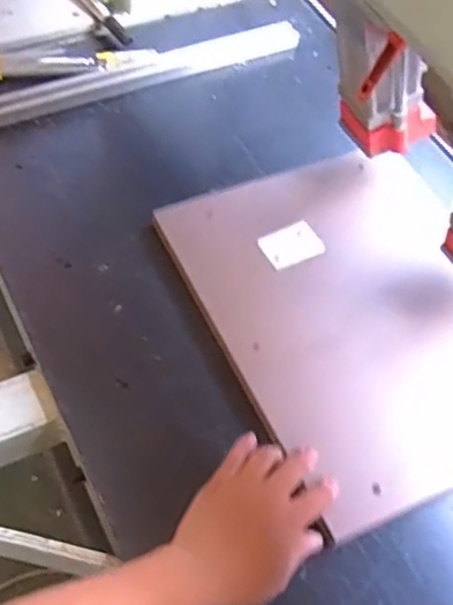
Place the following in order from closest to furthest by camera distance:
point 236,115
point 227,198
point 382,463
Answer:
point 382,463
point 227,198
point 236,115

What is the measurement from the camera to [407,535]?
57.3 centimetres

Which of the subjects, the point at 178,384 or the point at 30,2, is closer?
the point at 178,384

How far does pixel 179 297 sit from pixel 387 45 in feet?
0.94

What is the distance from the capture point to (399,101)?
666 millimetres

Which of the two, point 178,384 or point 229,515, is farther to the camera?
point 178,384

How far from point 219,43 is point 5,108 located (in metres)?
0.30

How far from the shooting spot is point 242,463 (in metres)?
0.54

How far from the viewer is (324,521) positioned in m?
0.56

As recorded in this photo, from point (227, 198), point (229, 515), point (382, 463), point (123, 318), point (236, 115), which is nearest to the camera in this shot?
point (229, 515)

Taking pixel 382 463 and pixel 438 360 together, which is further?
pixel 438 360

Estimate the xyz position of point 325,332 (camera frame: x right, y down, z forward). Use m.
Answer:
(0.097, 0.030, 0.673)

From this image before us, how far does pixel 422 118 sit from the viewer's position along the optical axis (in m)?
0.71

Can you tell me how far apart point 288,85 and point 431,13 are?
433 millimetres

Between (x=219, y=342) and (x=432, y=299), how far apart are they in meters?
0.23

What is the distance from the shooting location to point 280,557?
0.50 m

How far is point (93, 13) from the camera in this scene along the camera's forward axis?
2.978 feet

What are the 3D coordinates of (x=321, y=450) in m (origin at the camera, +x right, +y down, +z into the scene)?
(0.083, 0.130, 0.595)

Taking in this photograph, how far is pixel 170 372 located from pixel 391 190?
0.33m

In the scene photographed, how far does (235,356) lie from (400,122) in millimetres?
281

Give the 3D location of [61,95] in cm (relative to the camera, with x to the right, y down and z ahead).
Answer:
(-19.9, -24.8, 82.6)

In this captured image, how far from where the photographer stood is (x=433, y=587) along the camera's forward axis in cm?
55.0

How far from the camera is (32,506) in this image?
1.36 m
